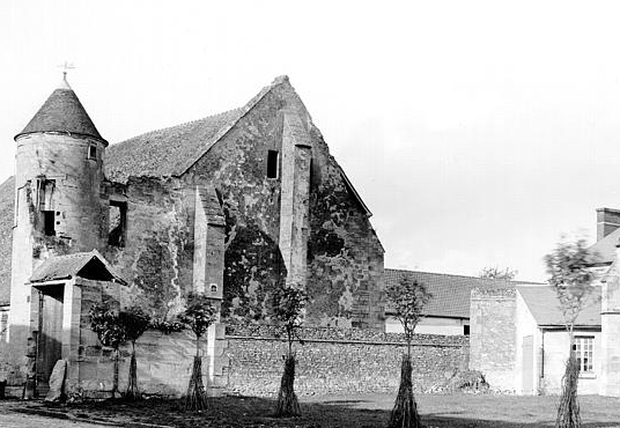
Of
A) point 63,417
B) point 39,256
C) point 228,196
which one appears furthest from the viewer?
point 228,196

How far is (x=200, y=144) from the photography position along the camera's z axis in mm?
42786

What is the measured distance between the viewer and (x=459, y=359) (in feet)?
147

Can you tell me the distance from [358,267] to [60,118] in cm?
1602

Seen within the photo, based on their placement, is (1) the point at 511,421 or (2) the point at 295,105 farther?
(2) the point at 295,105

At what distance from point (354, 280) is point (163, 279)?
9453 millimetres

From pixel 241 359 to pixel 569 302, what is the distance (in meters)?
18.0

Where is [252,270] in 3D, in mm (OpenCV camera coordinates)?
(-2343, 2298, 42337)

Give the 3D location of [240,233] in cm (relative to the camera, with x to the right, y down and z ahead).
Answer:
(-286, 78, 4233)

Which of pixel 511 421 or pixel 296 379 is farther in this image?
pixel 296 379

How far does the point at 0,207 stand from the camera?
49021 millimetres

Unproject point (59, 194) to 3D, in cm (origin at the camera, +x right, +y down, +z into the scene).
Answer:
(-824, -63, 3419)

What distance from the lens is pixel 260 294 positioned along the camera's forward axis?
42.3 m

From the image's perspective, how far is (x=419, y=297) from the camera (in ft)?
82.5

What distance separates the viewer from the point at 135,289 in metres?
38.8

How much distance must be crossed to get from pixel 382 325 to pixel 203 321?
16238 millimetres

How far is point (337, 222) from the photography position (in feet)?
148

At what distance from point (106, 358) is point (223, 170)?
41.9 ft

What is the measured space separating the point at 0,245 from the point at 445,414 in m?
23.4

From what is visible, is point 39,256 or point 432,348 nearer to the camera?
point 39,256

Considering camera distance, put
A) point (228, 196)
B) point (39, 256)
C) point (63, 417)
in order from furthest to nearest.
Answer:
1. point (228, 196)
2. point (39, 256)
3. point (63, 417)

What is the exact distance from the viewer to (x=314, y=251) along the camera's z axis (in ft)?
146

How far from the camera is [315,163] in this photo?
1775 inches
